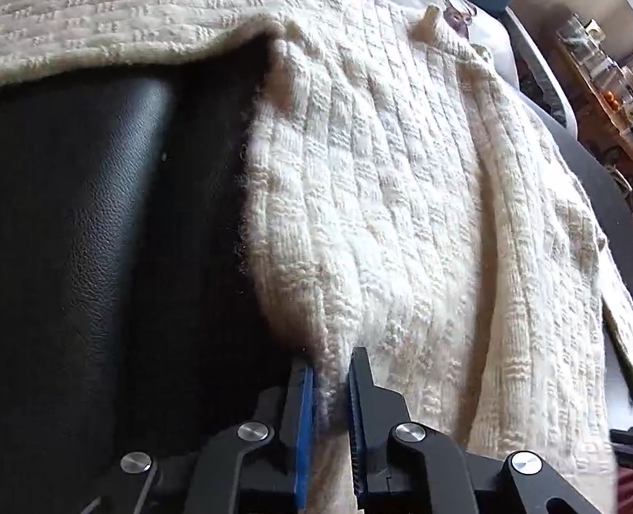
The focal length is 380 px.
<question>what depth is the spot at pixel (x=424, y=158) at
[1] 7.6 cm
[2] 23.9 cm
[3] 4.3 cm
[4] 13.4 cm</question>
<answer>2</answer>
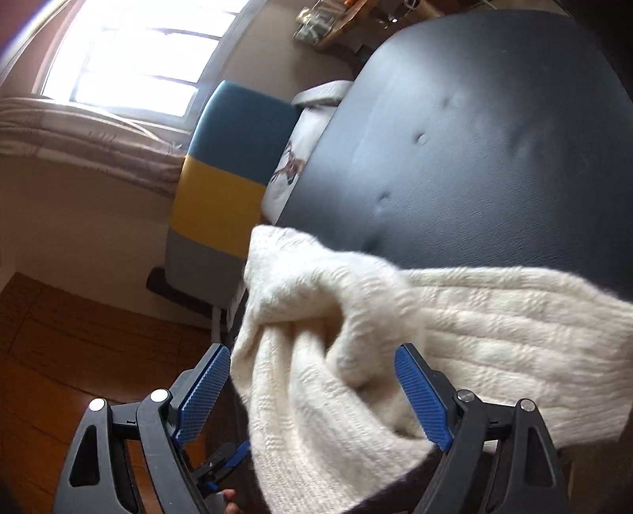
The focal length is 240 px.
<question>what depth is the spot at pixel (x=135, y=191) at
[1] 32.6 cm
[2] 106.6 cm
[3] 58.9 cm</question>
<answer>2</answer>
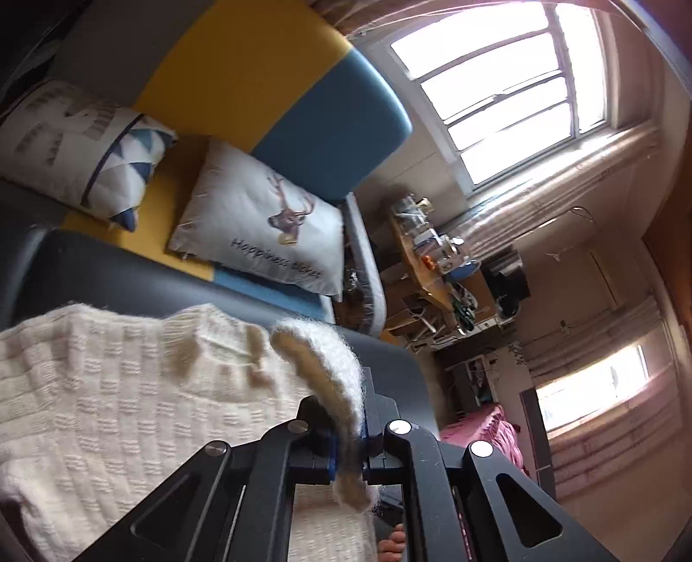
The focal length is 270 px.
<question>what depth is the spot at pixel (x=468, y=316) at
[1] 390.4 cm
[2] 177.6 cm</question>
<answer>2</answer>
